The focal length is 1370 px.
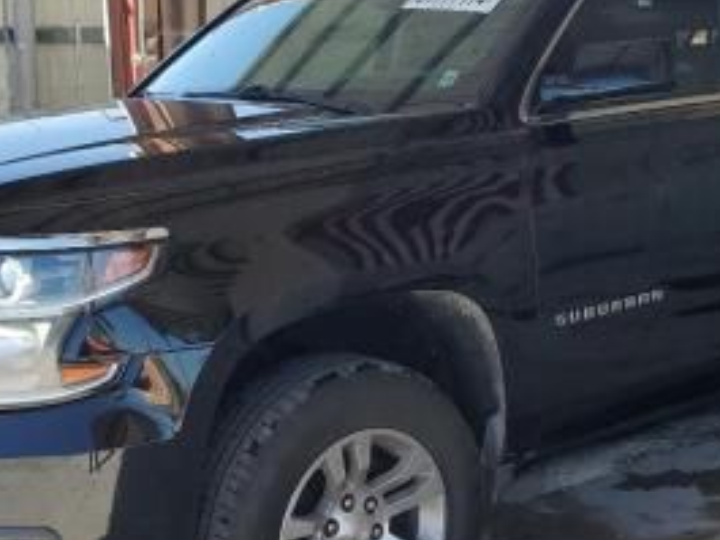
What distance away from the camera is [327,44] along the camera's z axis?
13.4 feet

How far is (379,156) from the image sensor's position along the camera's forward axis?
3240mm

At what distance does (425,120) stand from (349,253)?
1.46ft

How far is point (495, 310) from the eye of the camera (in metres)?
3.41

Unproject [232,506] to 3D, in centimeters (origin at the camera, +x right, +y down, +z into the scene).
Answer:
(-28, 51, 296)

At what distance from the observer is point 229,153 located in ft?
10.1

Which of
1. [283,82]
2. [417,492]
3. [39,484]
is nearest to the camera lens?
[39,484]

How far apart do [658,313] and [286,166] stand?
1.26 meters

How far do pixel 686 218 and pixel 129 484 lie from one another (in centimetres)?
182

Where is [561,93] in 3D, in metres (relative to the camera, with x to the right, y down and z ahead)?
(0.53, -0.46, 3.60)

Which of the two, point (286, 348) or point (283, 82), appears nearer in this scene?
point (286, 348)

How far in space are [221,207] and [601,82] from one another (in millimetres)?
1254

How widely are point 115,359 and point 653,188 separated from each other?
1660mm

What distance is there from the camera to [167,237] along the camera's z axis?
2864 millimetres

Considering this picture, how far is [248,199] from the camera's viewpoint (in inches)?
119

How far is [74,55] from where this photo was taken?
421 inches

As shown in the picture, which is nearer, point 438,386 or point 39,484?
point 39,484

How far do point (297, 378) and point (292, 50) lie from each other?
1.41 m

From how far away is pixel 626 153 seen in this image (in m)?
3.70

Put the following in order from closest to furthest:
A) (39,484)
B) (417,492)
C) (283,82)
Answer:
(39,484) → (417,492) → (283,82)

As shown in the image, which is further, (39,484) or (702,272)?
(702,272)

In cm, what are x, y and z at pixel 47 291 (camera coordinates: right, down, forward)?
(-63, 4, 279)

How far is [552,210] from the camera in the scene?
3.52m
